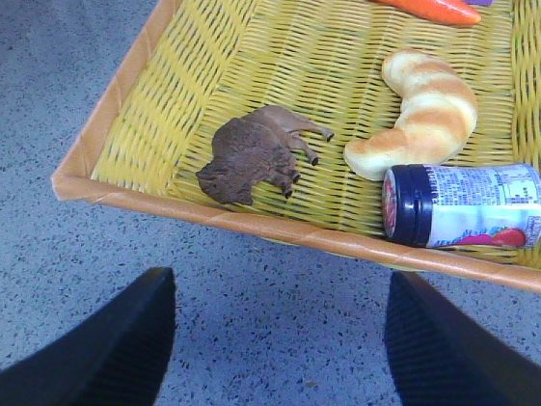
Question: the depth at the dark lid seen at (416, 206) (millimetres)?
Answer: 255 millimetres.

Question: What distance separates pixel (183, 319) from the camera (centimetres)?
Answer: 27.3 centimetres.

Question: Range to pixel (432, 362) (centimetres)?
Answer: 9.0 centimetres.

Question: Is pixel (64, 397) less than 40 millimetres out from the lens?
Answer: No.

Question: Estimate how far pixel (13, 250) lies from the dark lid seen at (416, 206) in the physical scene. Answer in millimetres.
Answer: 241 millimetres.

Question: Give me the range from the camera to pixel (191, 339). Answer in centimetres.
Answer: 26.8 centimetres.

